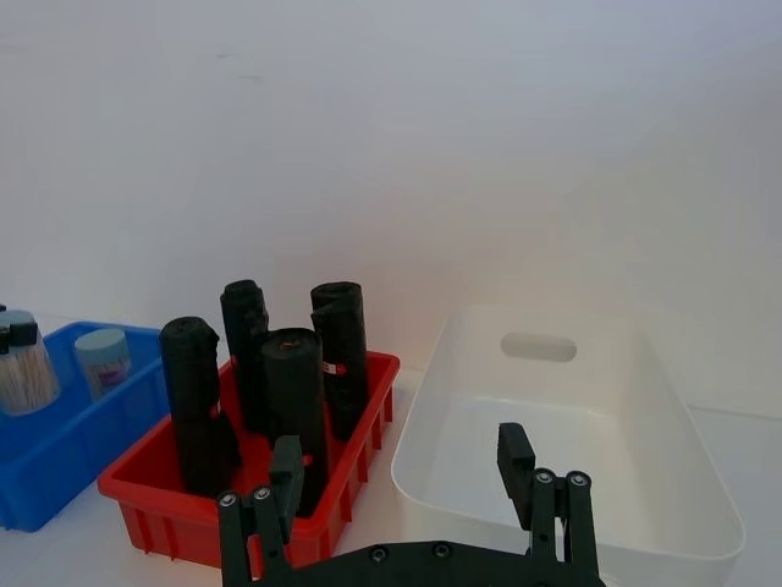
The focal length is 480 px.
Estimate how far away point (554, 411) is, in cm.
52.2
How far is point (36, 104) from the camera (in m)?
0.627
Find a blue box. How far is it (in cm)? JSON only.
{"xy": [58, 446], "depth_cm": 39.6}
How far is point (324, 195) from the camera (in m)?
0.568
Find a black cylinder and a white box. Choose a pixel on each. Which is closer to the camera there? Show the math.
Black cylinder: pixel (291, 349), depth ≈ 34.1 cm
White box: pixel (582, 379), depth ≈ 51.3 cm
Compare the depths: 34.1 < 51.3
Closer: black cylinder
